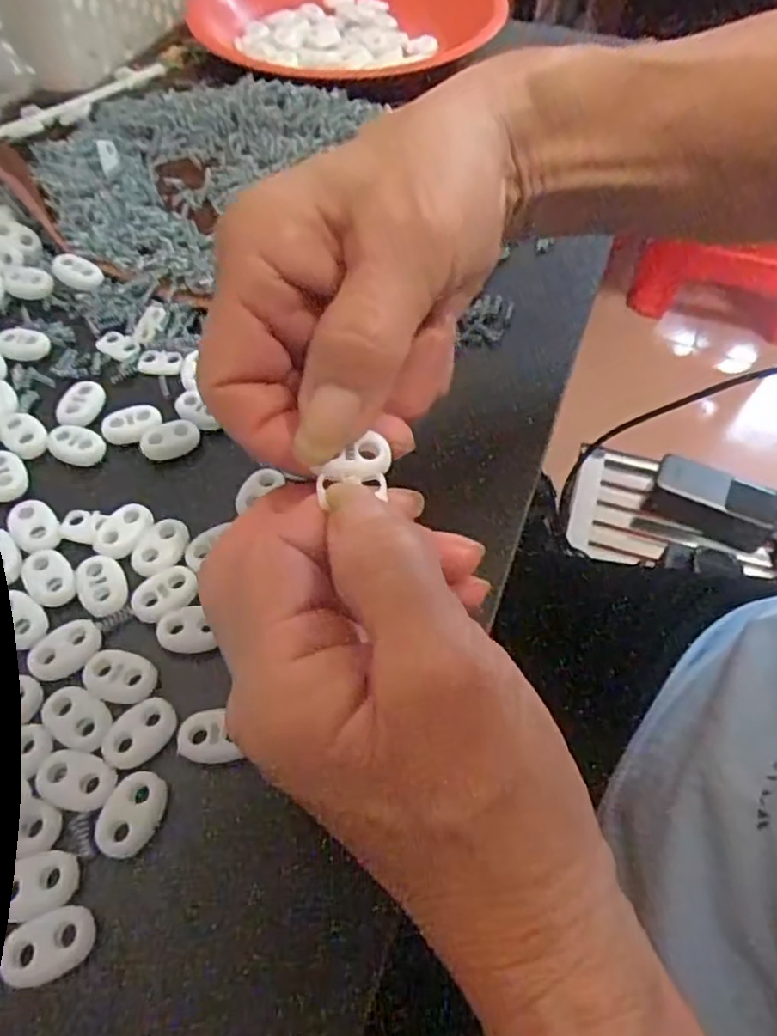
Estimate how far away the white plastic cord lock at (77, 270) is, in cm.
31.8
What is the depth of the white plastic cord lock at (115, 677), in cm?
21.0
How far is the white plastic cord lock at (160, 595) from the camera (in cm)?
22.7
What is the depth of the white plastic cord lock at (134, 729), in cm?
20.1
